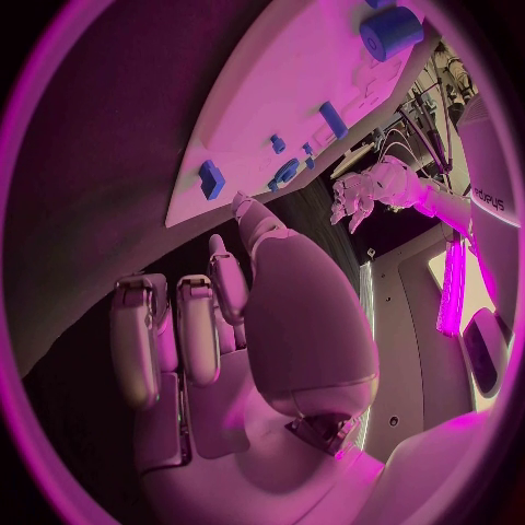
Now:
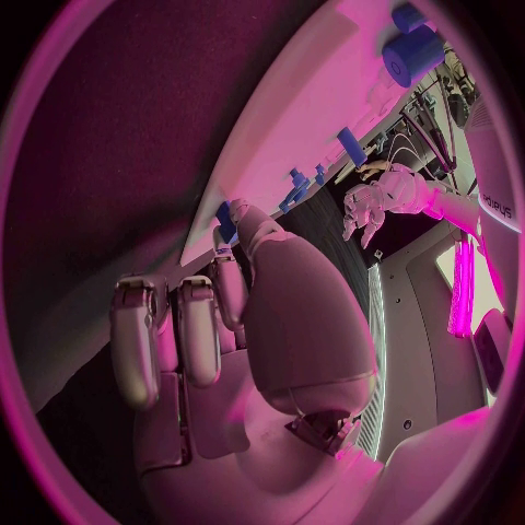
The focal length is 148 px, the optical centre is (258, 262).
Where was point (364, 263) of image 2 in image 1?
[357, 260]
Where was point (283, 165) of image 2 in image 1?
[264, 131]
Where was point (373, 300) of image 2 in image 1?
[364, 298]
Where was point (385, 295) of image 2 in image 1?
[376, 293]
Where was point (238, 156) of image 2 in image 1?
[214, 114]
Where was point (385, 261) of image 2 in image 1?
[377, 260]
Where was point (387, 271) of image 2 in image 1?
[379, 270]
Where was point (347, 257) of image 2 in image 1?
[339, 252]
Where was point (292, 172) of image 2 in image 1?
[273, 138]
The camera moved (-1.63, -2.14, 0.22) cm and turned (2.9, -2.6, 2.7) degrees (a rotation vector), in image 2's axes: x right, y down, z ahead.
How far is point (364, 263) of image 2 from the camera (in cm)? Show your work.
Match in image 1: (357, 260)
Lens distortion: too large to triangulate
Depth ~ 266.5 cm
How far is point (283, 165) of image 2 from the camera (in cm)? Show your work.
Match in image 1: (264, 131)
Lens distortion: too large to triangulate
Depth ~ 11.3 cm
